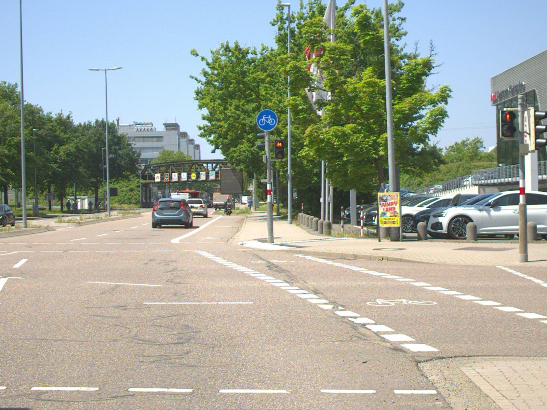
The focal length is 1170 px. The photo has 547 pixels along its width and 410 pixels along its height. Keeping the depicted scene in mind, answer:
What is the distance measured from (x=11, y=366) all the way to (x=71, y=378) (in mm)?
908

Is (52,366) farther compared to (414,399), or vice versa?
(52,366)

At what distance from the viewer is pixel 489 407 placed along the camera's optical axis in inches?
316

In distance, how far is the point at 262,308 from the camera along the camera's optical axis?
14382mm

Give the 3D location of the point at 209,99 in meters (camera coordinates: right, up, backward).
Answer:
(-3.73, 6.11, -68.48)

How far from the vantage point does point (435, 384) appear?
9.04 m

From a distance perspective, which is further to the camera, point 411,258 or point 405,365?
point 411,258

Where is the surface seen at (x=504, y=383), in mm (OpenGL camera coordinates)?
(1757, -1349, -8953)

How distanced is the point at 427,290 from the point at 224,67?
49757 mm

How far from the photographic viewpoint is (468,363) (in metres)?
10.1

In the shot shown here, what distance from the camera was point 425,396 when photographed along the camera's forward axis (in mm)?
8447

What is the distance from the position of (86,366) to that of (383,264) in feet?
44.1

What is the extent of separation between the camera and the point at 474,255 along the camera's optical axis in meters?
24.8

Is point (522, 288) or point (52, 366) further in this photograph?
point (522, 288)

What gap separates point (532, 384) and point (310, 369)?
1815mm

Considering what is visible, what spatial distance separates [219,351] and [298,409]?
2.84 m

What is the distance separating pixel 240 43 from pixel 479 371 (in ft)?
187

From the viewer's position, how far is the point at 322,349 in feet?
35.5

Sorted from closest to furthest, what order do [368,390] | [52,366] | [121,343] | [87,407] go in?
[87,407], [368,390], [52,366], [121,343]

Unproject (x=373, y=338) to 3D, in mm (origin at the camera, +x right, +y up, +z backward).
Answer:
(991, -1312, -11594)

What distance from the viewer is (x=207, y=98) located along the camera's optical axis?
79.2 m

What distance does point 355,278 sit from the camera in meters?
18.8

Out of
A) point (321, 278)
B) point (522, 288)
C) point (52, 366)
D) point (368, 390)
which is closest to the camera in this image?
point (368, 390)
